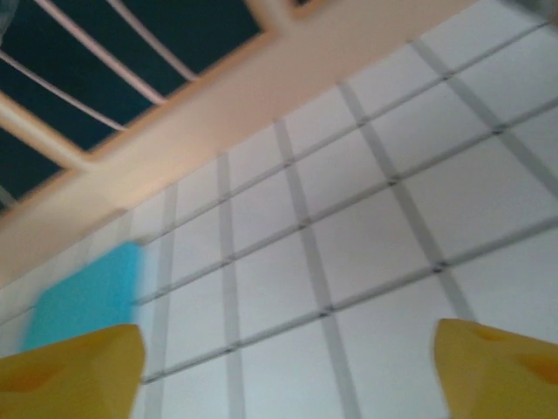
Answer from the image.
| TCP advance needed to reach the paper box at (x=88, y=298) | 29 cm |
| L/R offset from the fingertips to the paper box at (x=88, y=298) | left: 26 cm |
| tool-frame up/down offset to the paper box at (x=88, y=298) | down: 23 cm |
